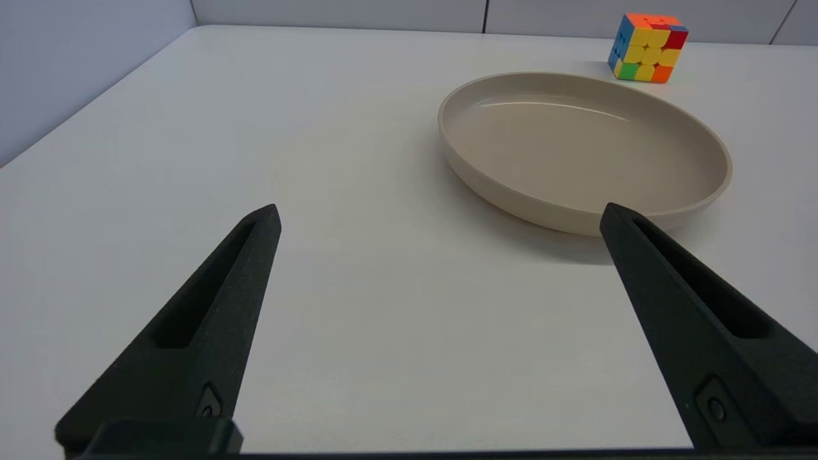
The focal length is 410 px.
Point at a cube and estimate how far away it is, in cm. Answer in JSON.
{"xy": [652, 36], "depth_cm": 43.4}
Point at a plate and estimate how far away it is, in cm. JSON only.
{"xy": [566, 142], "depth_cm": 34.7}
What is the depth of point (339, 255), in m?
0.250
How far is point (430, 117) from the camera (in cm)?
38.5
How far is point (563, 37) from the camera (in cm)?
57.8
